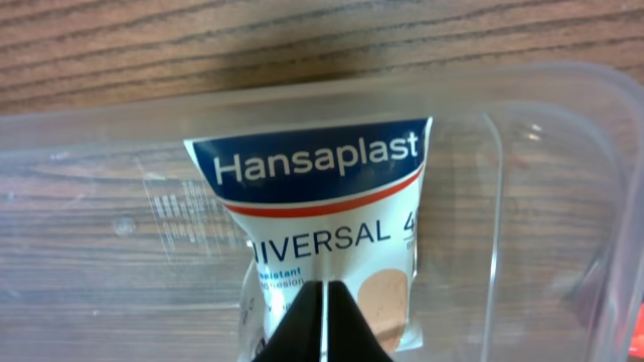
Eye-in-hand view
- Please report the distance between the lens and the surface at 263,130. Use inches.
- Approx. 5.8 in.
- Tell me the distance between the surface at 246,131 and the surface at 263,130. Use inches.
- Approx. 0.3 in.
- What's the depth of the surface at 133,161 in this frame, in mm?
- Approx. 156 mm.
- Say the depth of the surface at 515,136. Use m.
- Approx. 0.146 m.
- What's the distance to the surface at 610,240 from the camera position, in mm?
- Approx. 164 mm.
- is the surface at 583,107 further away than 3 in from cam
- Yep.
